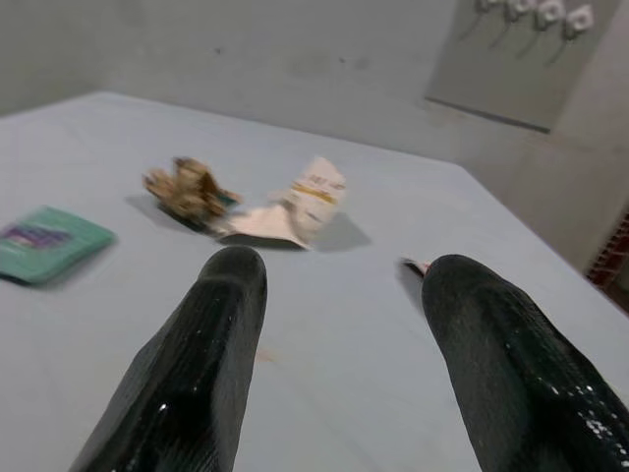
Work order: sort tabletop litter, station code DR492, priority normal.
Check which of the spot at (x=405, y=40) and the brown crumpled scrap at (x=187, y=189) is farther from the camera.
The spot at (x=405, y=40).
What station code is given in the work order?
DR492
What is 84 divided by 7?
It's 12.
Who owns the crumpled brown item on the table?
I can't tell from the photo who owns it.
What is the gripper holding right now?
The gripper isn't holding anything; its two dark fingers are open and empty.
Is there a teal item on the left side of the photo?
Yes, there is.
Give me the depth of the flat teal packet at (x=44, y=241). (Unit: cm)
29.5 cm.
